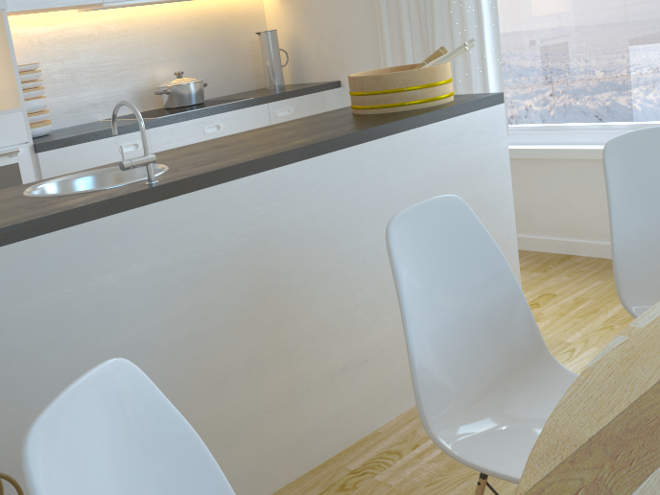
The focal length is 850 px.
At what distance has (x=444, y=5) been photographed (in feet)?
14.1

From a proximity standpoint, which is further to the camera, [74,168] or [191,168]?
[74,168]

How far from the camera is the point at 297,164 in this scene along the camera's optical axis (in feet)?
7.94

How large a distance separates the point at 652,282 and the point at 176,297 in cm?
121

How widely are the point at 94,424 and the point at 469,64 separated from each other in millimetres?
3565

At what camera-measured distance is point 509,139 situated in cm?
443

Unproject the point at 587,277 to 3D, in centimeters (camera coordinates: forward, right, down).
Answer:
(393, 116, 13)

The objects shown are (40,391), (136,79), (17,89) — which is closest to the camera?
(40,391)

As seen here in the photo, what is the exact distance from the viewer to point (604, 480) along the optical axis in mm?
1002

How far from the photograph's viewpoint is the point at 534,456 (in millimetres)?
1070

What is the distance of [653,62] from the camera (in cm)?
385

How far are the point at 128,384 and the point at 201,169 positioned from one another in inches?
47.8

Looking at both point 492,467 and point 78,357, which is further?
point 78,357

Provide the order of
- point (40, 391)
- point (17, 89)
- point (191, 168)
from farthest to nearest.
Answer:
point (17, 89) > point (191, 168) > point (40, 391)

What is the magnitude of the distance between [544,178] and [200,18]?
2.23m

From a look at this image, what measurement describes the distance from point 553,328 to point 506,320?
5.39ft

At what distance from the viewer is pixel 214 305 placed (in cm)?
225

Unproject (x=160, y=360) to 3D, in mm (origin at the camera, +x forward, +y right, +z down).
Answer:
(2142, -428, 284)

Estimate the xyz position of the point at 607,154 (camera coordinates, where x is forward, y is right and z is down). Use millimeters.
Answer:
(2177, 700, -235)

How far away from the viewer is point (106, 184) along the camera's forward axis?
252 centimetres

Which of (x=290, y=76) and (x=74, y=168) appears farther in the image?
(x=290, y=76)

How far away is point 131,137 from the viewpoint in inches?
160

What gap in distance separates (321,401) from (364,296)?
347 millimetres
